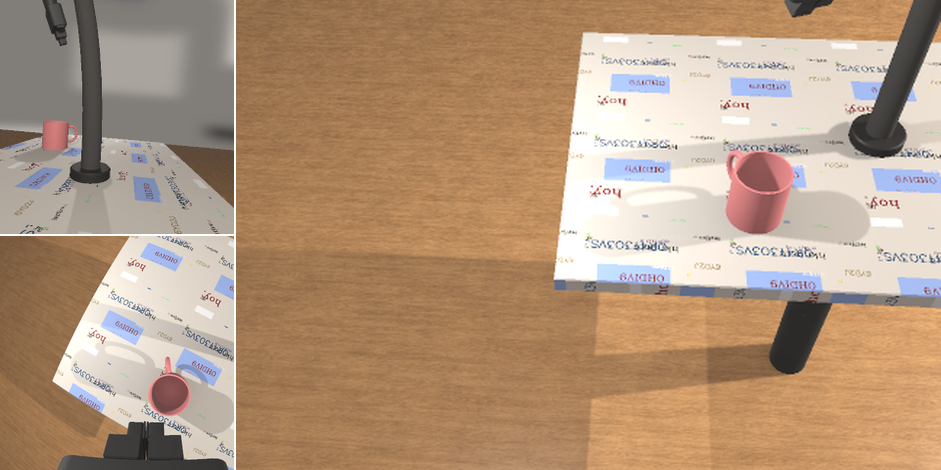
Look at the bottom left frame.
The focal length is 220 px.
Compared with pixel (226,329), is pixel (3,342) farther from the camera? Answer in JSON.
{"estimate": true}

Camera-to-mug @ (169,392) range? Answer in mm. Answer in JSON.
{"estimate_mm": 510}

Depth to pixel (56,309), please. Answer in mm. Answer in JSON.
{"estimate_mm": 1487}

